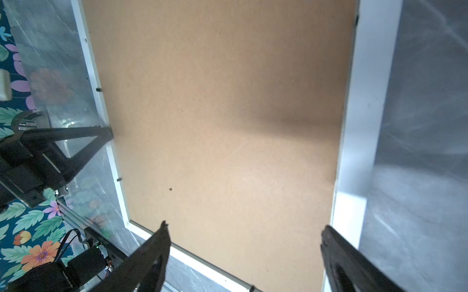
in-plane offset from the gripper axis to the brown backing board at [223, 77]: 16 mm to the left, then 70 mm up
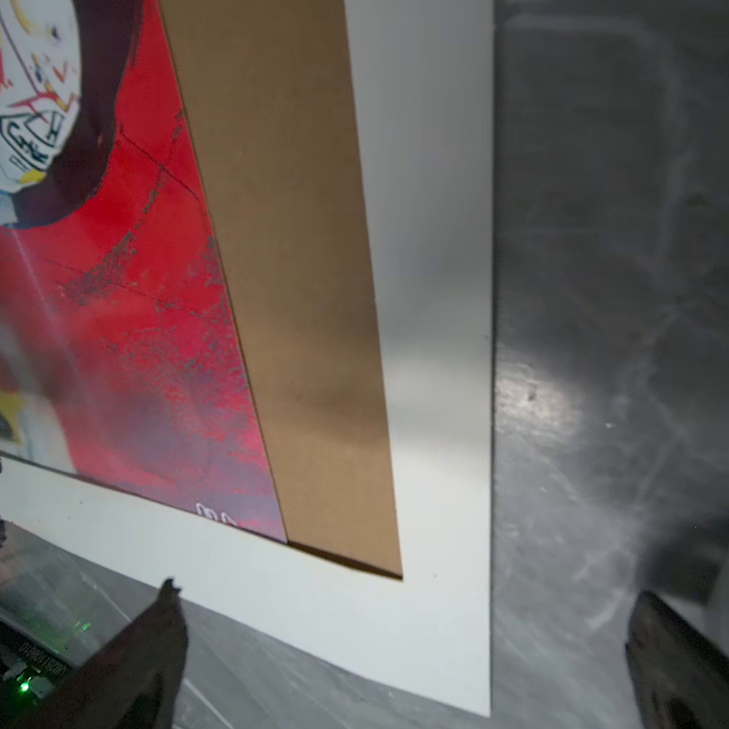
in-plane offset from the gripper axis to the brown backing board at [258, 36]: 26 mm to the left, then 101 mm up
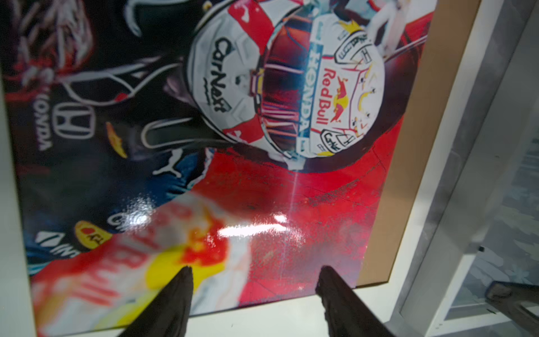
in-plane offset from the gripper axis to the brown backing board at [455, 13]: 135 mm to the right, then 120 mm up
